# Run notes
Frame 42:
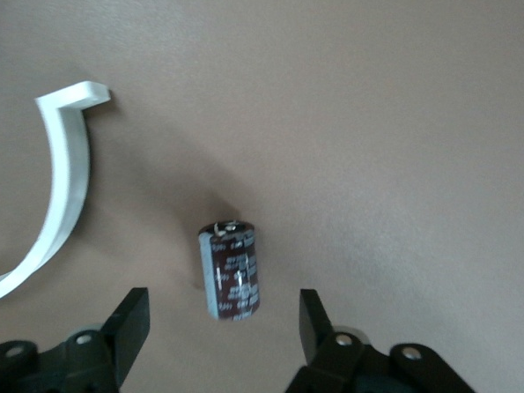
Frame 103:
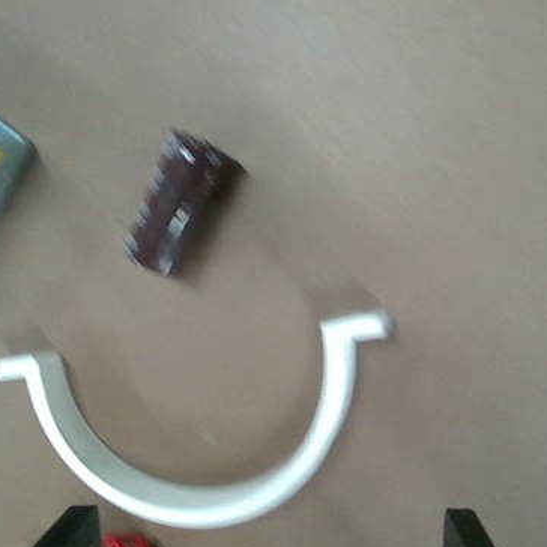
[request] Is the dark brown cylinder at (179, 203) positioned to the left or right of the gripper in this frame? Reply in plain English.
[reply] Left.
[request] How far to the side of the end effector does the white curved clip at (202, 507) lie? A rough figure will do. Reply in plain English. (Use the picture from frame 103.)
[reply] Just about 43 millimeters to the left.
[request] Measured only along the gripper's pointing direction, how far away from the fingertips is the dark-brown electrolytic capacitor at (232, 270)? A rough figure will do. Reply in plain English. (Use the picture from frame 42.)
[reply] Around 14 millimeters forward.
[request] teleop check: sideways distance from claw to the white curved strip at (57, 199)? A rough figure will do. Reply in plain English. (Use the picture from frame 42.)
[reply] It's 80 millimeters to the left.
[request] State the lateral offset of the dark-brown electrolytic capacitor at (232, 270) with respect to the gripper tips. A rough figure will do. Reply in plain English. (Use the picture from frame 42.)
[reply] Probably 4 millimeters to the right.
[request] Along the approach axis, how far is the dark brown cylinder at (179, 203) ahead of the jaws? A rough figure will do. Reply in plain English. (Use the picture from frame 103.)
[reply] Roughly 103 millimeters ahead of the tips.
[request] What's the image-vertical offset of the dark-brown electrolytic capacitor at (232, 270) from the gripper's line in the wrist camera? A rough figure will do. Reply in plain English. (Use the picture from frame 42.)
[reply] 17 millimeters up in the wrist view.
